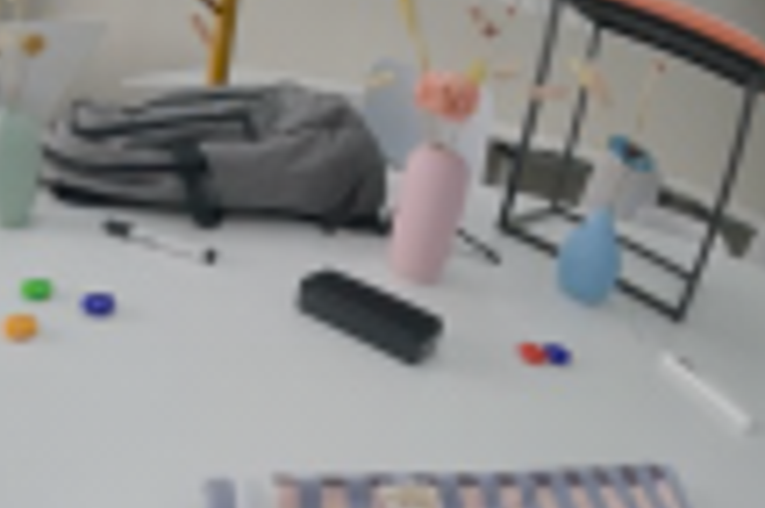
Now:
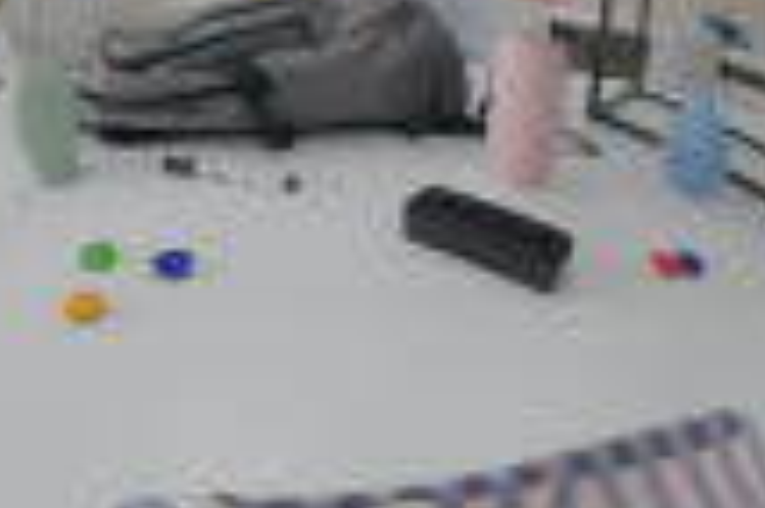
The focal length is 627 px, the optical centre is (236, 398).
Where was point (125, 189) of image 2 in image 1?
[68, 240]
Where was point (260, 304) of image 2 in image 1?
[165, 345]
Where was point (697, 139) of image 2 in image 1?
[591, 250]
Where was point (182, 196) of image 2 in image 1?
[115, 253]
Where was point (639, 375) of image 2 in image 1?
[482, 434]
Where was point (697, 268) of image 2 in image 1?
[563, 358]
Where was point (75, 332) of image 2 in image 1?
[9, 347]
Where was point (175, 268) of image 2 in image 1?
[100, 308]
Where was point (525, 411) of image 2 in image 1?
[370, 448]
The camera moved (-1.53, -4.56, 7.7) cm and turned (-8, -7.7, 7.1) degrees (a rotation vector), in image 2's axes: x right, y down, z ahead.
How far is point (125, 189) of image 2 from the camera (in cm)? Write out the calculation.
Match in image 1: (68, 240)
Lens distortion: too large to triangulate
Estimated depth: about 58.3 cm
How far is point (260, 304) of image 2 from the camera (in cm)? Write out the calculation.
Match in image 1: (165, 345)
Lens distortion: small
Without the rotation = (165, 345) rotated by (8, 7.7, -7.1) degrees = (237, 260)
Disparity in y = 260 - 304 = -44 px
Pixels from centre = 260 - 398 = -138 px
Depth = (focal length * move down - pixels from centre * move ahead) / disparity = (627 * (-4.56) - (-138) * 7.7) / (-44) = (-2859.12 - (-1062.6)) / (-44) = -1796.52 / (-44) = 40.8 cm
